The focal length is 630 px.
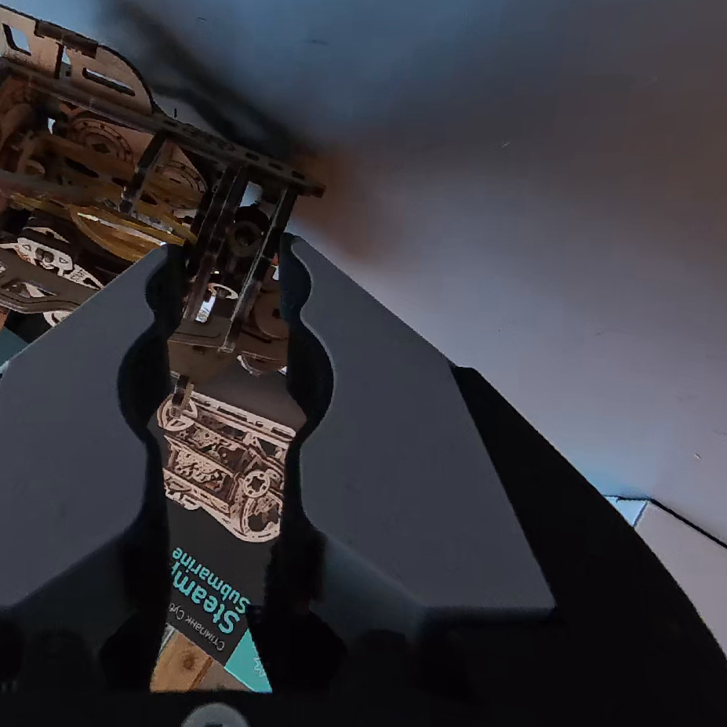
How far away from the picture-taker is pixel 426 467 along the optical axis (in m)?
0.084

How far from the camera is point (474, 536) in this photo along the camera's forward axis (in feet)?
0.252

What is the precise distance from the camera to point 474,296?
7.13 inches

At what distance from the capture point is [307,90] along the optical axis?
0.132 meters

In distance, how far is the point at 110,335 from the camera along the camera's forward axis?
9.6 centimetres

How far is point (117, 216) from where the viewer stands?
14.2 cm

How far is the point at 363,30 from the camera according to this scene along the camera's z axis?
0.359 ft

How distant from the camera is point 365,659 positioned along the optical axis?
0.063m

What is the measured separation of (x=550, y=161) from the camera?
118 millimetres
